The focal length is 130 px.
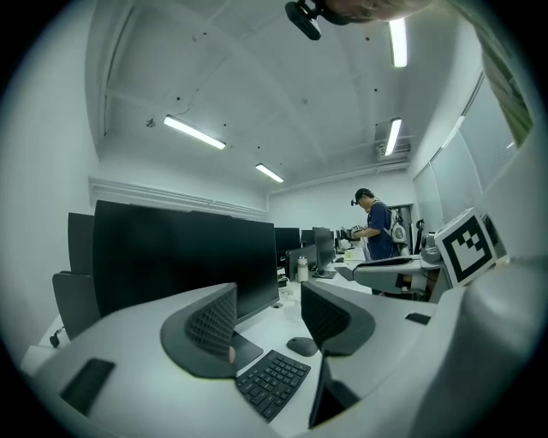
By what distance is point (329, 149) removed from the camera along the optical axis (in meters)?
3.301

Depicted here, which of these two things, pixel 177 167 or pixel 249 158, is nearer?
pixel 177 167

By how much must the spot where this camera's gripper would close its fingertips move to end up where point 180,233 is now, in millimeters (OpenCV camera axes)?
(-216, -23, 145)

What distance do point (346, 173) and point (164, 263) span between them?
4.509 meters

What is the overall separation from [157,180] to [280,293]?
3.377m

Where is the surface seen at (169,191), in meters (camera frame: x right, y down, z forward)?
(-2.254, -0.652, 2.376)

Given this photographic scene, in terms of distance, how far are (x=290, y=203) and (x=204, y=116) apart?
12.409 ft

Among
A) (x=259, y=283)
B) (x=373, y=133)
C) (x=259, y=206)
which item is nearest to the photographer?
(x=259, y=283)

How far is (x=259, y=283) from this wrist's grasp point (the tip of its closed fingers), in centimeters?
35.7

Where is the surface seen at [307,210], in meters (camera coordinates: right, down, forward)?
(1.242, -0.377, 4.450)

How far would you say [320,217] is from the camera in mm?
4180

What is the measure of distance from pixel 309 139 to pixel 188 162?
3.155 meters

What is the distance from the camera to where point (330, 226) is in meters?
3.970

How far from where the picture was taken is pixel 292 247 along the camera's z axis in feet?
4.336

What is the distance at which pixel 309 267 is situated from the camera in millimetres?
1295

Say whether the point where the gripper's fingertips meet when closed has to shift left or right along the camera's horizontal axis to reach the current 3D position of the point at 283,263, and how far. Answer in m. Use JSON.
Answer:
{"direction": "right", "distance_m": 0.098}

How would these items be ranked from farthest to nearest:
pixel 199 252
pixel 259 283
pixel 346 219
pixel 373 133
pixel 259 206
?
1. pixel 259 206
2. pixel 346 219
3. pixel 373 133
4. pixel 259 283
5. pixel 199 252

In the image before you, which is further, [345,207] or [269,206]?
[269,206]

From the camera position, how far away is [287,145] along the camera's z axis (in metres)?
3.213

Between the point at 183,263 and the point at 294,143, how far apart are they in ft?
12.094

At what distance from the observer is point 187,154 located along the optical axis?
287.2 cm

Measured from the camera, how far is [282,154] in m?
3.577

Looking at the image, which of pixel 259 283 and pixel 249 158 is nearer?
pixel 259 283

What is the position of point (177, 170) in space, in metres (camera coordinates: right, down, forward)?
(-2.352, -1.247, 2.676)

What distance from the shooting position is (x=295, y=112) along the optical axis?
2064 millimetres

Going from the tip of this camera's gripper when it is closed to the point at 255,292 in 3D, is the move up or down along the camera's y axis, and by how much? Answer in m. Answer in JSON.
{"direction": "down", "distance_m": 0.188}

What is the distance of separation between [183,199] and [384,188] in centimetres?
562.5
